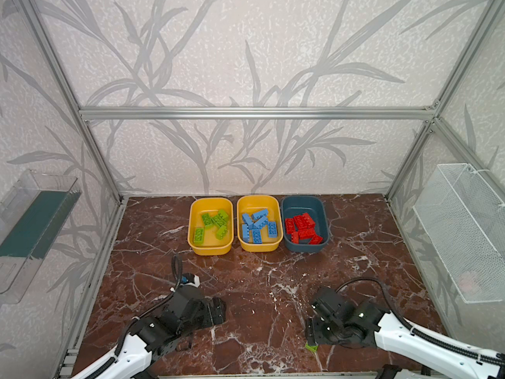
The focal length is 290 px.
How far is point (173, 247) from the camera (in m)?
1.068
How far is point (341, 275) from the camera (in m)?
0.997
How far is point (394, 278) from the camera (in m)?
0.987
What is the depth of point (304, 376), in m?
0.817
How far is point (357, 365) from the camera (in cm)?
81.0
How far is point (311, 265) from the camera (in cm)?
101.8
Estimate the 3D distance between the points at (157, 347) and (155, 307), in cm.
9.9
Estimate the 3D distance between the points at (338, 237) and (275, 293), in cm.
34.9
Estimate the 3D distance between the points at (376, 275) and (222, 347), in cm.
57.7
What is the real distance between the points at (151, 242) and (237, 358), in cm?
52.8
